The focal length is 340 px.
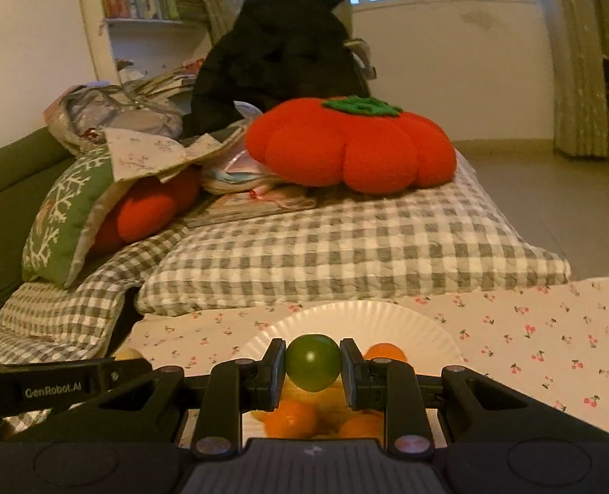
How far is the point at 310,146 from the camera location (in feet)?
1.52

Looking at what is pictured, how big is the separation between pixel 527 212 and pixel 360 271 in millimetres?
1232

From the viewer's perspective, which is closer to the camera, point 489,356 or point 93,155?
point 489,356

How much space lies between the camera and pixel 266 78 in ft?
3.46

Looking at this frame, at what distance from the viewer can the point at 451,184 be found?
0.50m

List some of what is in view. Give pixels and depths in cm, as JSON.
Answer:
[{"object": "cherry-print cloth", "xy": [564, 337], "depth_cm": 25.6}, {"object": "green fruit", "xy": [313, 362], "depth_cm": 12.7}]

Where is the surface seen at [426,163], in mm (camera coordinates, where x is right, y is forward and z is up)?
(178, 461, 124)

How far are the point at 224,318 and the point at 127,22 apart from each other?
5.383ft

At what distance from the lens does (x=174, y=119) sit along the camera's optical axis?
96.7 cm

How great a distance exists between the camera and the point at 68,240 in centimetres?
47.5

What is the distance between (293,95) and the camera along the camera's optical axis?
988 mm

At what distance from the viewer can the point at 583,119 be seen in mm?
1370

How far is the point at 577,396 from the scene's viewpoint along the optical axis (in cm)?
19.7

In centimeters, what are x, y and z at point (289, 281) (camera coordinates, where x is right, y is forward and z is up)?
(-1.8, 41.1, -4.2)

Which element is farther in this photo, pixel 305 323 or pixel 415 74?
pixel 415 74

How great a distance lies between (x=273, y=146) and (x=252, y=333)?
10.76 inches

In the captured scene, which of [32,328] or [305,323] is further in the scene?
[32,328]

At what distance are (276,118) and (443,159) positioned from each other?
272 mm
